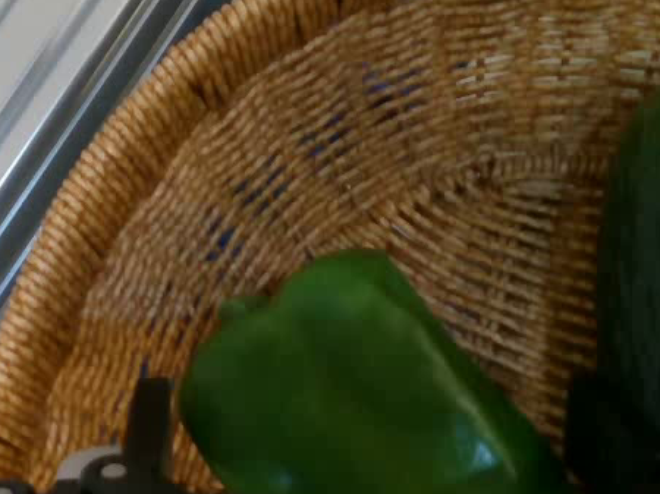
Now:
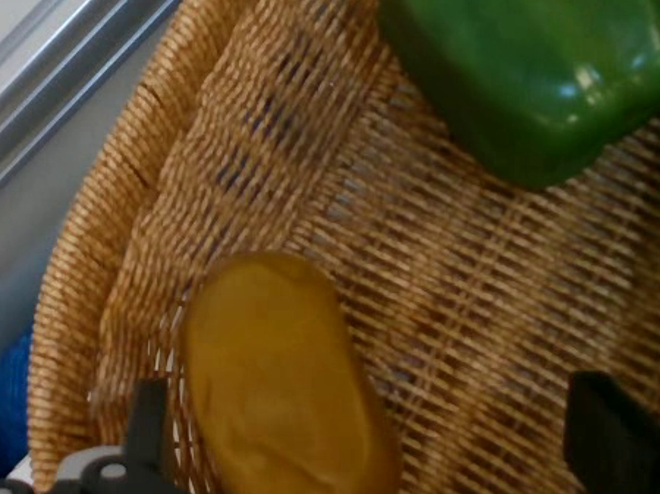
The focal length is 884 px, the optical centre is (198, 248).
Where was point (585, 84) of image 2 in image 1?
out of view
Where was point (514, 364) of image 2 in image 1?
out of view
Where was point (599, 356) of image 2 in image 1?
out of view
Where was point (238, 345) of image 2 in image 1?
out of view
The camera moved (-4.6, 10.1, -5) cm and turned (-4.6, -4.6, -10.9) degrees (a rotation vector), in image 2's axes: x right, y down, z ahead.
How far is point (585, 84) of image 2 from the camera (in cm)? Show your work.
Match in image 1: out of view, so can't triangulate
Estimated depth ≈ 23.1 cm
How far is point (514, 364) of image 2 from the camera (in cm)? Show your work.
Match in image 1: out of view, so can't triangulate
Estimated depth ≈ 27.5 cm
